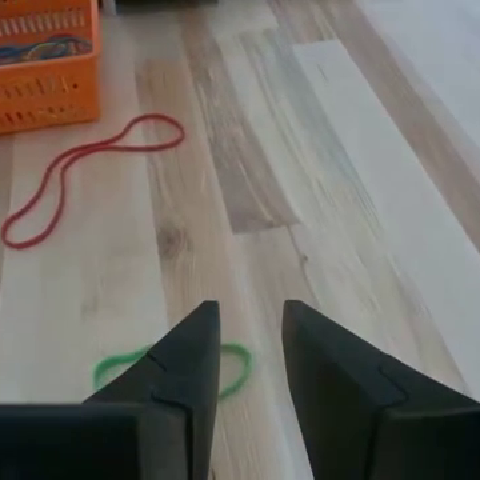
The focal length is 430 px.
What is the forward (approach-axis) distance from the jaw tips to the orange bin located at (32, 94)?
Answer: around 19.4 centimetres
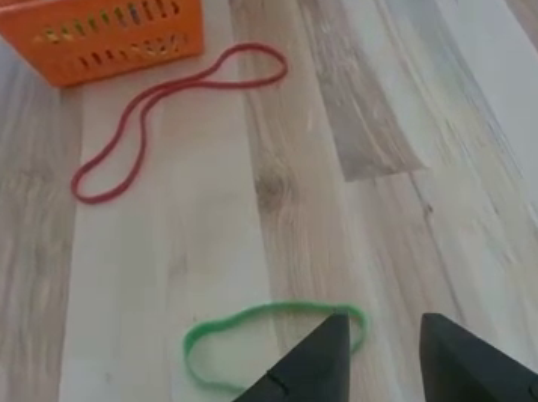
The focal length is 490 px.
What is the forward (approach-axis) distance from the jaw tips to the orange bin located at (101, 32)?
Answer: around 18.9 centimetres
